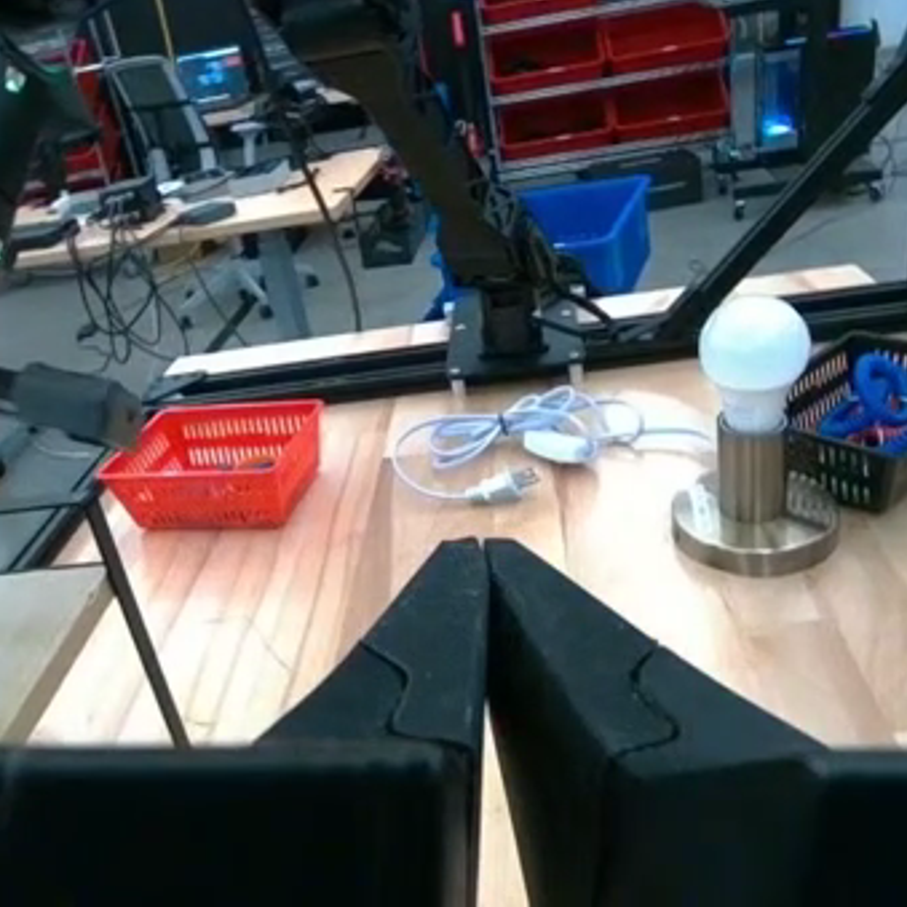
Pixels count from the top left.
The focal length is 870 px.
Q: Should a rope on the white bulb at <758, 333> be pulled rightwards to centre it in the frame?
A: no
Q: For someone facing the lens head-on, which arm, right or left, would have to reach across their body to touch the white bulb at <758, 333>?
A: right
